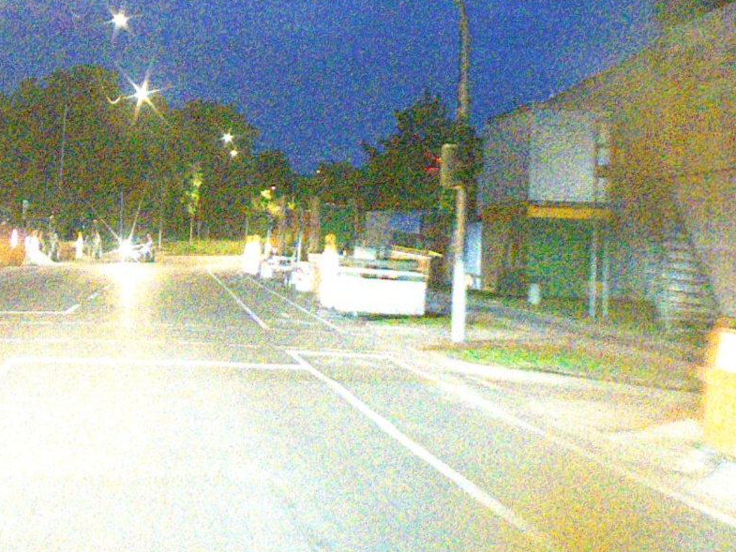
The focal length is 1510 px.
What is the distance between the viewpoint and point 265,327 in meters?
23.8

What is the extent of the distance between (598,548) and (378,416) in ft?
16.8

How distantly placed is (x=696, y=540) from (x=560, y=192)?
38.0 m

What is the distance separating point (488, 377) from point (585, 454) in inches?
234

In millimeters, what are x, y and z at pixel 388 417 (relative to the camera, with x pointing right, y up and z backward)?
(164, -1122, -12772)

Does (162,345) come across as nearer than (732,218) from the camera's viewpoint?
Yes

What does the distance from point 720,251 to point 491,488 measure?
18580 mm

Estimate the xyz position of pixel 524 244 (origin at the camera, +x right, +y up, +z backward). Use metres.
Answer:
(4.63, 0.92, -46.17)

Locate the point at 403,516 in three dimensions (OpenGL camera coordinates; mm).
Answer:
(188, -1245, -8355)

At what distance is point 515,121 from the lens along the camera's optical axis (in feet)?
156

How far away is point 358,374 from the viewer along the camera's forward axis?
1629cm

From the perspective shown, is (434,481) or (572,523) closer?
(572,523)

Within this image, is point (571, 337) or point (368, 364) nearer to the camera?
point (368, 364)

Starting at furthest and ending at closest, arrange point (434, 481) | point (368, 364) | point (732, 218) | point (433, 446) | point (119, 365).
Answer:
point (732, 218), point (368, 364), point (119, 365), point (433, 446), point (434, 481)

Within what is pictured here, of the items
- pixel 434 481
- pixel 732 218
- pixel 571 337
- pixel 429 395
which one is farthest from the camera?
pixel 732 218

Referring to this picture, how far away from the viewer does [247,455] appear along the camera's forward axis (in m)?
10.3

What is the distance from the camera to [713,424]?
1105cm

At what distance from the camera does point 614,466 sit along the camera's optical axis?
10.8 metres

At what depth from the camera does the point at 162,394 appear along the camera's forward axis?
13.6 m

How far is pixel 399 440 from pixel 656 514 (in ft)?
9.24

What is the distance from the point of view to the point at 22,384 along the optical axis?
1407cm

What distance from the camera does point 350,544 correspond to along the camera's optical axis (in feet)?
24.5

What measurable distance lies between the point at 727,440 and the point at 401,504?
10.4 ft
